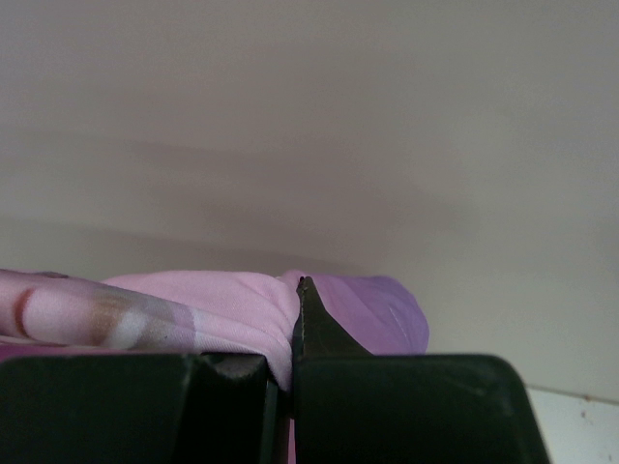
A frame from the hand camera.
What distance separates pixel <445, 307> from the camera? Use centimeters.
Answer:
38.1
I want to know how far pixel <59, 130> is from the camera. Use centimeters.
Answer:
29.7
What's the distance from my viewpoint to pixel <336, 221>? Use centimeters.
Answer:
31.5
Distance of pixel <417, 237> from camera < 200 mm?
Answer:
No
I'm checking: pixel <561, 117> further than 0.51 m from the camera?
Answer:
No
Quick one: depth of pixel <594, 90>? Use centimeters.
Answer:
19.7
